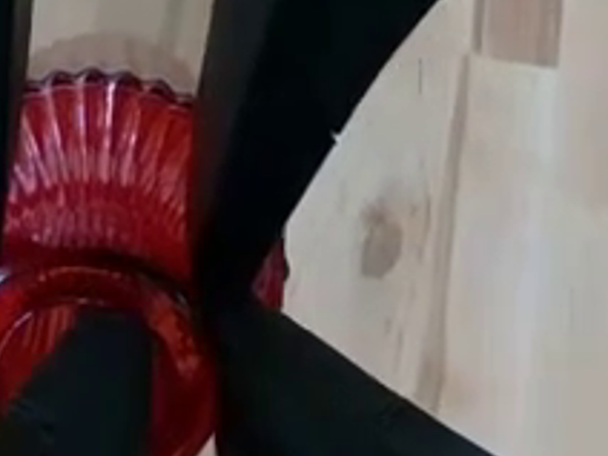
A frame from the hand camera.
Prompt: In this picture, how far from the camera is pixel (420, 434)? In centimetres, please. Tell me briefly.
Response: Estimated at 7.4 cm.

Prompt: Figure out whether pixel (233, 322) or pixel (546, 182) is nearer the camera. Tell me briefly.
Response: Pixel (233, 322), by the look of it.

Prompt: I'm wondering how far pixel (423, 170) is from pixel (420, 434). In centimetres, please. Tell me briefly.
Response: Close to 37.4 cm.

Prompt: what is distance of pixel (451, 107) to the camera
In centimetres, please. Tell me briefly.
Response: 45.3 cm or so.

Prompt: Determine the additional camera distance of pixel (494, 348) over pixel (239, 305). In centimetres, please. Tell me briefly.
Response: Something like 32.4 cm.

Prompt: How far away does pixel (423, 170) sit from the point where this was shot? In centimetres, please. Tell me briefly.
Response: Maybe 44.3 cm.

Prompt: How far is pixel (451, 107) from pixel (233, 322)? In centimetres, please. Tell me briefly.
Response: It comes to 37.1 cm.

